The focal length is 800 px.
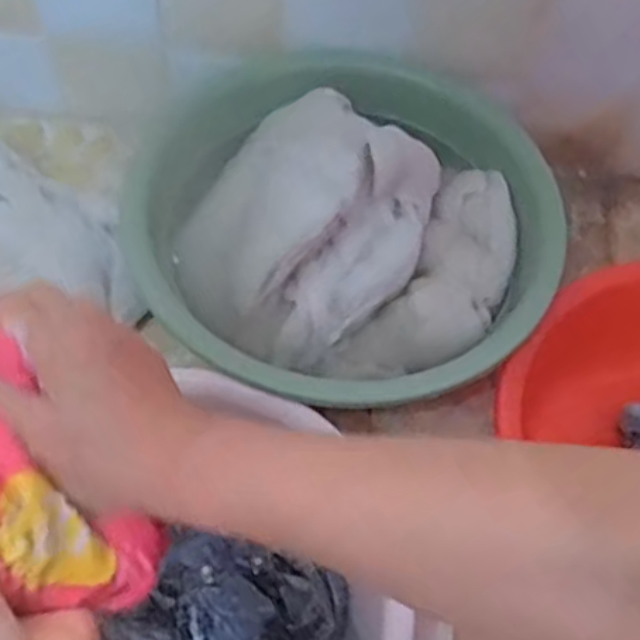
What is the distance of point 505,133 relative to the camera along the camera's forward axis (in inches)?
34.74

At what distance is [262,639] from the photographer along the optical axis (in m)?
0.658

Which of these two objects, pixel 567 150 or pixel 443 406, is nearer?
pixel 443 406

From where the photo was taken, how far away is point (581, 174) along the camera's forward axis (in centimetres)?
106.8

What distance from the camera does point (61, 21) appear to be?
3.043 ft

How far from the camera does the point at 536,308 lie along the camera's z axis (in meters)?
0.799

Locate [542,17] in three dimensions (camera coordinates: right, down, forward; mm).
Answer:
(262, -356, 931)

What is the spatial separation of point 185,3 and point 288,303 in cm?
38.8

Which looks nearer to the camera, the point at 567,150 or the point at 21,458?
the point at 21,458

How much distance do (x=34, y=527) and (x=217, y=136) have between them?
79.2 centimetres

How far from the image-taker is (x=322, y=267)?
82.5 centimetres

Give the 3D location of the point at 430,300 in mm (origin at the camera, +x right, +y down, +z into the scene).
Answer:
(113, -20, 815)

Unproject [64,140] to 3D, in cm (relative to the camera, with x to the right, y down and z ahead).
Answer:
(-34.3, -24.1, 106.4)

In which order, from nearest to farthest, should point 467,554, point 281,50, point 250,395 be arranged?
point 467,554, point 250,395, point 281,50

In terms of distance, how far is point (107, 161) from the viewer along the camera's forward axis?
101.8 cm

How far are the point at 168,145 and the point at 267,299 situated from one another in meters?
0.364

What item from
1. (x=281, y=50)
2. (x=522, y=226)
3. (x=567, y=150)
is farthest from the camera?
(x=567, y=150)

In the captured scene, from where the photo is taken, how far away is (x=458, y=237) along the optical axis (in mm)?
868

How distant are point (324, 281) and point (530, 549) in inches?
21.93

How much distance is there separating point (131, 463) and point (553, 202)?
0.638m

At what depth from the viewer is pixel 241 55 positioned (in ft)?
3.171

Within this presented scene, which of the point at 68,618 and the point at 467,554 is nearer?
the point at 467,554

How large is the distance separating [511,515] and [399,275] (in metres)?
0.558
